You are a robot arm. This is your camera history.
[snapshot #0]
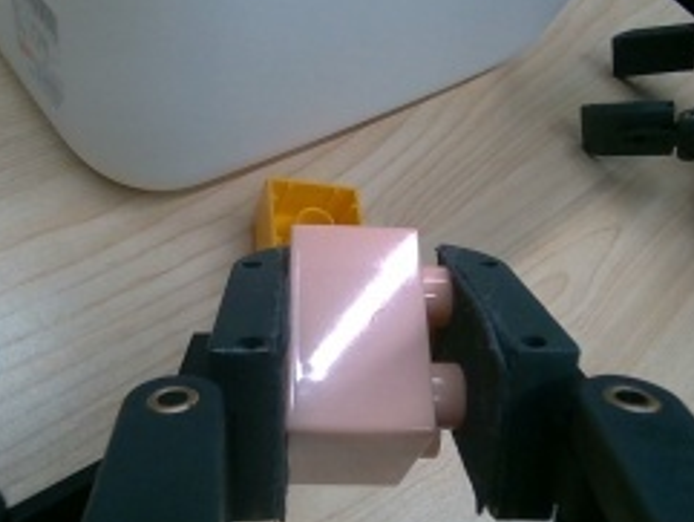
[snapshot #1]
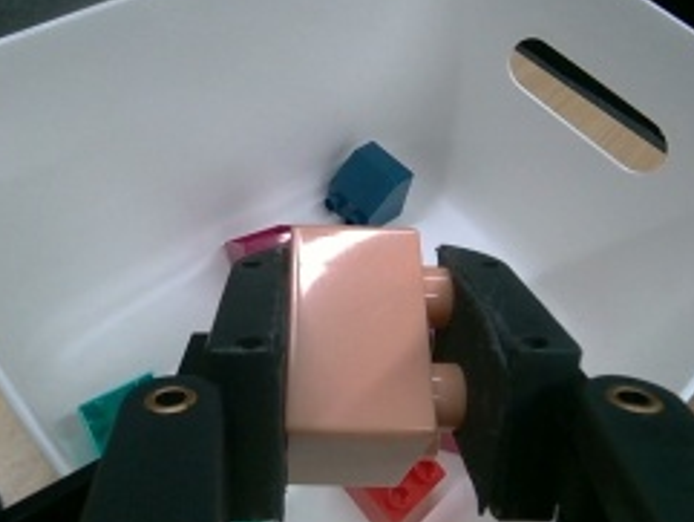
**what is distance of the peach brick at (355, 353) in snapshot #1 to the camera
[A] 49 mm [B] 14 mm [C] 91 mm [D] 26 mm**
[C] 91 mm

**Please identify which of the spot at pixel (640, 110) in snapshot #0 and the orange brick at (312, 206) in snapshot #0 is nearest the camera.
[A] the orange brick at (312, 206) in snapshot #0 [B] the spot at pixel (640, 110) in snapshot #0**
[A] the orange brick at (312, 206) in snapshot #0

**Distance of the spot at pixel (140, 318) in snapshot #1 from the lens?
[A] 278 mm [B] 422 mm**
[A] 278 mm

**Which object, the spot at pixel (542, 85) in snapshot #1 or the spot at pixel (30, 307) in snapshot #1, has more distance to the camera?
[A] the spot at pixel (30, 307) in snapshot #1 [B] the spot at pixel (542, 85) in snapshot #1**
[B] the spot at pixel (542, 85) in snapshot #1

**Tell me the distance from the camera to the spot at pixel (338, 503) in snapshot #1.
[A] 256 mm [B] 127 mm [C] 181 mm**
[A] 256 mm

